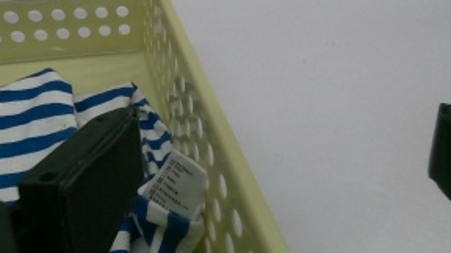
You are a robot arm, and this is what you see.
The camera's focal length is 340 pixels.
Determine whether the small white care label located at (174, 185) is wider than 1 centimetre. Yep.
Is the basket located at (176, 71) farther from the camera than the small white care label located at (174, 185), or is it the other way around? The basket.
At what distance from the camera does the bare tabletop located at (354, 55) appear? About 33.4 centimetres.
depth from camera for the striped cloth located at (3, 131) About 18.1 centimetres.
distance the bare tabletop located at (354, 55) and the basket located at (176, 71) About 21.4 centimetres.
